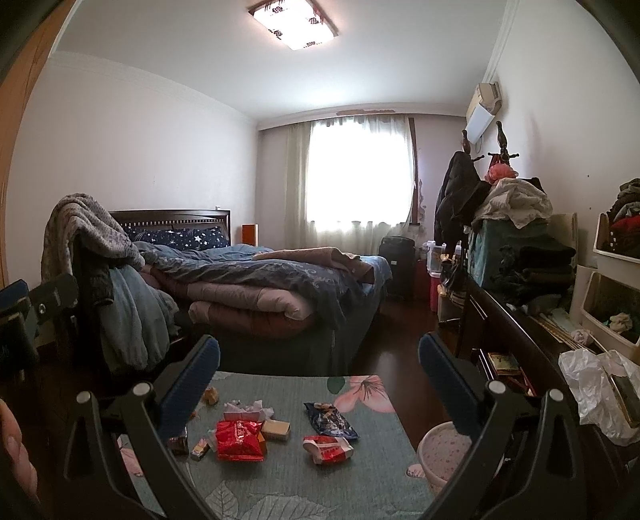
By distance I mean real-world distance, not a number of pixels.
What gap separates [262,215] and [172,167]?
1747 mm

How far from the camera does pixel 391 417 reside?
0.442 metres

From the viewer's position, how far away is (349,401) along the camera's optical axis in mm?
507

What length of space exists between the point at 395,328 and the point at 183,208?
8.637 feet

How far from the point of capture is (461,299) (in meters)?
1.730

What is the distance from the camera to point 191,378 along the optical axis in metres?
0.078

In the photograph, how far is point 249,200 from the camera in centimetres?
366.9

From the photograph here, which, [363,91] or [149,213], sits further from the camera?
[363,91]

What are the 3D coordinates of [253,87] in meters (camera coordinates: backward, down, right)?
(-2.419, -2.241, -0.848)

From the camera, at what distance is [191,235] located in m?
2.258

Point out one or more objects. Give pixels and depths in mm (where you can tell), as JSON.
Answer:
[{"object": "dark blue snack bag", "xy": [330, 422], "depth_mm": 427}, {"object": "white speckled bin", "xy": [442, 452]}, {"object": "red snack bag", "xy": [239, 440], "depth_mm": 314}, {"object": "crumpled red-and-white wrapper", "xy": [328, 448], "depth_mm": 336}, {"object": "white plastic bag", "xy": [592, 384]}, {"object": "grey-green floral cloth", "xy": [280, 480]}]

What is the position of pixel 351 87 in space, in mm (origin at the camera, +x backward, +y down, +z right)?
(-2467, -2226, 378)

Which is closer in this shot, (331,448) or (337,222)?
(331,448)

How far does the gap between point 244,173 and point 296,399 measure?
360.9 centimetres

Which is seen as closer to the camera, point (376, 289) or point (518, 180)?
point (518, 180)

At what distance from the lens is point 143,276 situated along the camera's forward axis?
110.3cm

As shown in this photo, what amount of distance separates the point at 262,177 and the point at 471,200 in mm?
3329

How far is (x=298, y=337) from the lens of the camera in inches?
31.74
